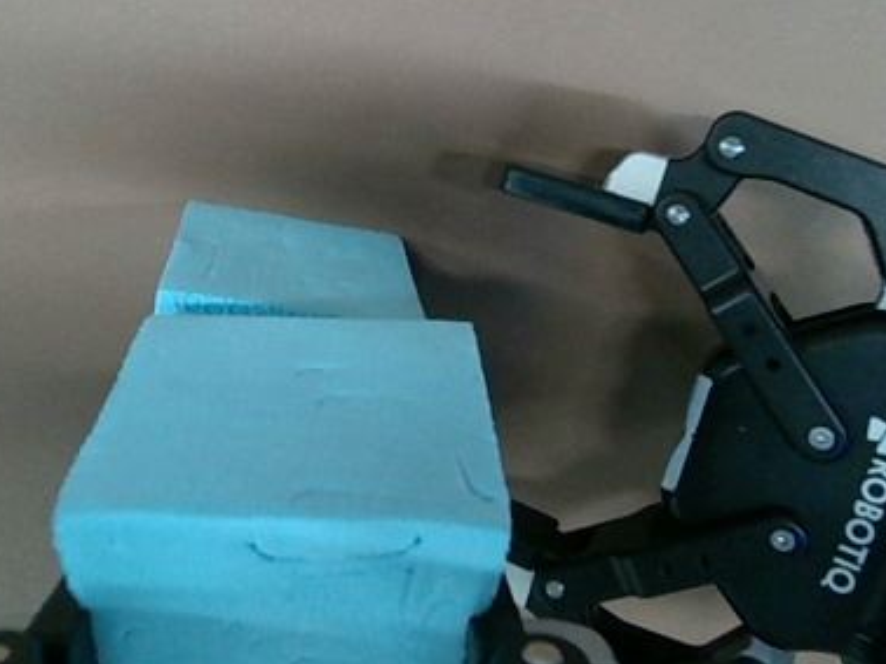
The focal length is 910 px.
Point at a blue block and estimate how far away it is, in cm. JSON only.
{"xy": [240, 263], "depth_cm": 20.8}
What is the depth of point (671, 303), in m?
0.27
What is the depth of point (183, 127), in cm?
23.8
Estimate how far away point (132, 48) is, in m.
0.23
